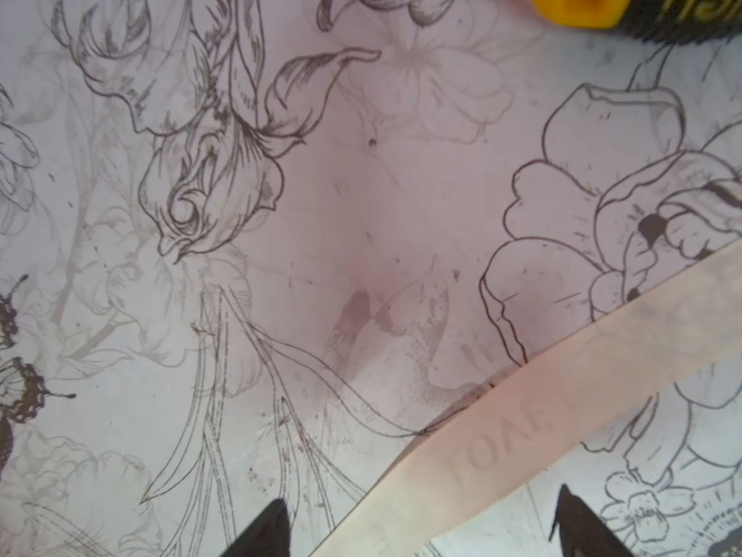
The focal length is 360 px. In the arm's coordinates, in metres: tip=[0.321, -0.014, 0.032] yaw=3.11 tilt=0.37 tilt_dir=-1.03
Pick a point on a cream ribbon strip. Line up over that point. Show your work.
Cream ribbon strip: at (598, 367)
Spot straight below the gripper: (435, 463)
Error right in the picture ≈ 0.048 m
Error up in the picture ≈ 0.034 m
Picture right, in the arm's axes = (cos(yaw), sin(yaw)) = (cos(3.11), sin(3.11)) = (-1.000, 0.032)
Picture up, in the arm's axes = (-sin(yaw), cos(yaw)) = (-0.032, -1.000)
Move = error right * picture right + error up * picture up = 0.048 * (-1.000, 0.032) + 0.034 * (-0.032, -1.000) = (-0.049, -0.032) m
New position = tip + move = (0.321, -0.014) + (-0.049, -0.032) = (0.272, -0.046) m
Length of the move = sqrt((-0.049)^2 + (-0.032)^2) = 0.059 m
Already lined up (within 0.02 m)? 0.059 >= 0.02, so no
